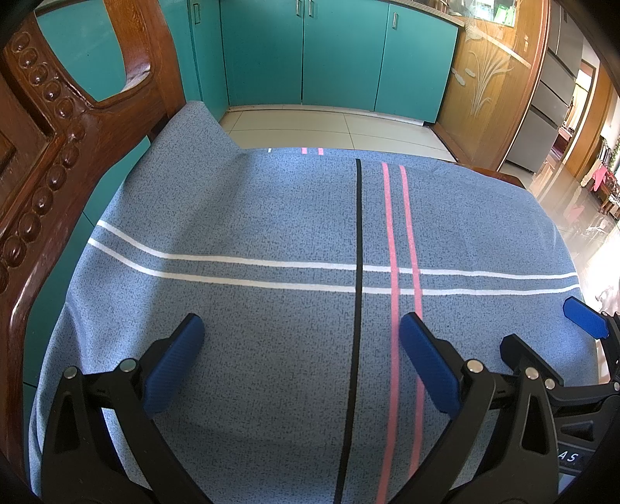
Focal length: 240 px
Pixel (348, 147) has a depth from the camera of 101.5 cm.
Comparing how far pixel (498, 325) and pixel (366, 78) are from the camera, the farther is pixel (366, 78).
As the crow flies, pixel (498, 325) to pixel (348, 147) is 105.2 cm.
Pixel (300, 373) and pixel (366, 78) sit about 140.6 cm from each other.
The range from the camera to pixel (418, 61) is 87.8 cm.
